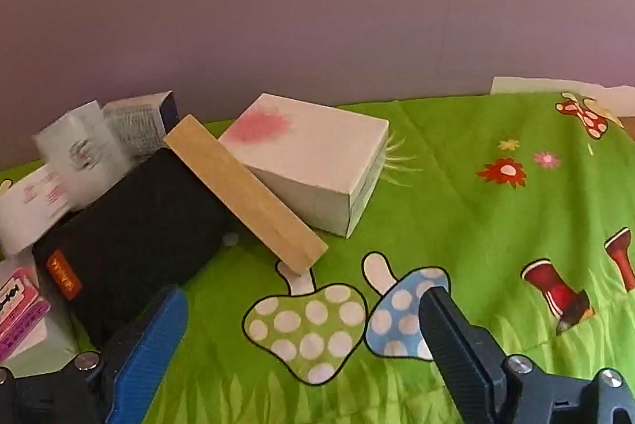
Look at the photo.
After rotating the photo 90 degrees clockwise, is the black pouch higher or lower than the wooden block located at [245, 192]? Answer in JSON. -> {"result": "higher"}
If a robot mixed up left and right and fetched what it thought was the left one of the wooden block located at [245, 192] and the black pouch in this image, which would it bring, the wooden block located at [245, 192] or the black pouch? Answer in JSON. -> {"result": "the wooden block"}
